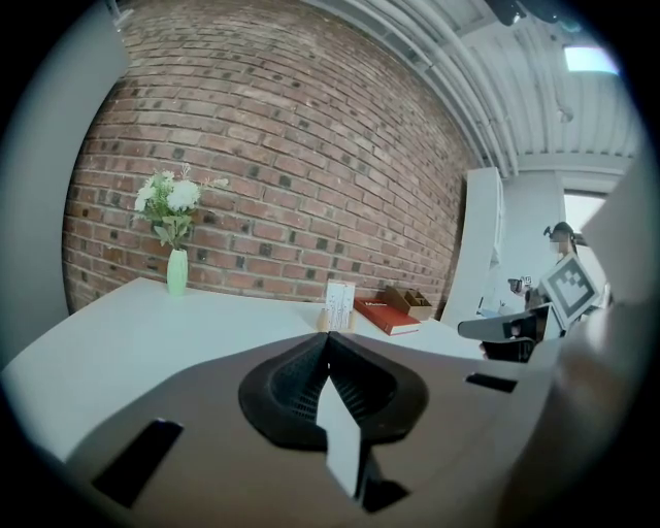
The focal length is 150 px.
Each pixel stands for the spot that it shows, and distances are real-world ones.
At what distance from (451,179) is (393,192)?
2.450 ft

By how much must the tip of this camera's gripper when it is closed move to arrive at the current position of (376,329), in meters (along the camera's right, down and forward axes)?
(0.149, 0.173, 0.360)

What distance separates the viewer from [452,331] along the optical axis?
540mm

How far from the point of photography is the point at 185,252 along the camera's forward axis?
32.5 cm

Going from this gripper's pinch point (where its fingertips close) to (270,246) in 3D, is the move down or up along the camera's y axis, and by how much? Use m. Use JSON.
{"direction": "up", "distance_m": 0.096}

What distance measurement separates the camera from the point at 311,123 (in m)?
0.460

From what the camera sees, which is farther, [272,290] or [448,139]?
[448,139]

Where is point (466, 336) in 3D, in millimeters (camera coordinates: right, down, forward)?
(186, 103, 156)

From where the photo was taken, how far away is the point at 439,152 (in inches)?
32.79

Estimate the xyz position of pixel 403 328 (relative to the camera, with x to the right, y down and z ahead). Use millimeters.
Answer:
(249, 227, 464)

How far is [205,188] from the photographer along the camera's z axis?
0.366m

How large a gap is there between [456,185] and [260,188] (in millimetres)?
1422

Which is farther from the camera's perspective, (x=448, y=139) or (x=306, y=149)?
(x=448, y=139)

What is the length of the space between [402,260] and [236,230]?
2.513 ft

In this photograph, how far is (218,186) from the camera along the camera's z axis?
0.382 metres

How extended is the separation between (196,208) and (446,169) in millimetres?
1449

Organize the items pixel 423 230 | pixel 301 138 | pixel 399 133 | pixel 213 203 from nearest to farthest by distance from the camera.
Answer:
pixel 213 203
pixel 301 138
pixel 399 133
pixel 423 230

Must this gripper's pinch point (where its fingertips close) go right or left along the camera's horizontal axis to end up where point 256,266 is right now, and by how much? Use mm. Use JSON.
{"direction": "left", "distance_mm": 242}

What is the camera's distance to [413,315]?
0.582 m

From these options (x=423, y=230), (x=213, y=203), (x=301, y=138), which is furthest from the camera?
(x=423, y=230)

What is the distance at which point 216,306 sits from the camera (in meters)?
0.357

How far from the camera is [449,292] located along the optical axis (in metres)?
1.163

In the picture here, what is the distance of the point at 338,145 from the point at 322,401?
739 millimetres

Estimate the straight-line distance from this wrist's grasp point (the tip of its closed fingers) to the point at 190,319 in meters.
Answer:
0.361

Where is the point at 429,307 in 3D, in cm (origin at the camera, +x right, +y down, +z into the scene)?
(46.7, 22.2, 63.3)

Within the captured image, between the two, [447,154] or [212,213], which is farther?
[447,154]

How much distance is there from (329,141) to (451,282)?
4.600 ft
